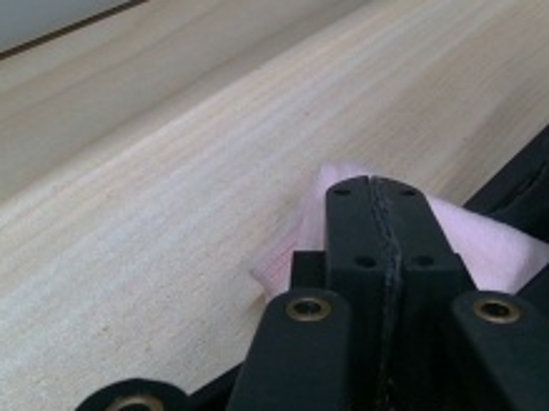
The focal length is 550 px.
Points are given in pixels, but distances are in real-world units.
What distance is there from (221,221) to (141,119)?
0.038 metres

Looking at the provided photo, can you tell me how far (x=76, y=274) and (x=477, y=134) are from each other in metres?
0.116

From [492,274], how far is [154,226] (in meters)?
0.077

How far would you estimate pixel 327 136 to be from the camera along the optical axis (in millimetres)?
152

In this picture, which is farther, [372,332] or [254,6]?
[254,6]

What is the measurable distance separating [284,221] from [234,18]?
0.077 m

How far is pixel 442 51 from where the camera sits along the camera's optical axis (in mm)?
178

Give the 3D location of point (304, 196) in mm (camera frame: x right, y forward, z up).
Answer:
(8, 137, 2)

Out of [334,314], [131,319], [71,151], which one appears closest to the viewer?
[334,314]

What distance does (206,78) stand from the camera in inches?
6.28

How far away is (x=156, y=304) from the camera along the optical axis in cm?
12.2

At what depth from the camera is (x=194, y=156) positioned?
14.4cm

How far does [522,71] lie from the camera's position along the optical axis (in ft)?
0.580

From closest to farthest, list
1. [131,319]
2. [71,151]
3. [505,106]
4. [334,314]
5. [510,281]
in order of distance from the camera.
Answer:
[334,314]
[510,281]
[131,319]
[71,151]
[505,106]

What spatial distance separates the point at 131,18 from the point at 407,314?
0.461 ft

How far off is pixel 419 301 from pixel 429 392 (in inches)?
0.53

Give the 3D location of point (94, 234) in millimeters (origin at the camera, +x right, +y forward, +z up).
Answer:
(-41, 129, -7)

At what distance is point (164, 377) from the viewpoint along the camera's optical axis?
11.3 cm

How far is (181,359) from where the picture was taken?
0.379ft

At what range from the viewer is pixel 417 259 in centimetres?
6.4

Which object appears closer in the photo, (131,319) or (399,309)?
(399,309)

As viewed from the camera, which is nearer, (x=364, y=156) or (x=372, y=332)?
(x=372, y=332)

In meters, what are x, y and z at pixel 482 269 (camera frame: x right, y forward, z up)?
(0.039, 0.098, -0.012)
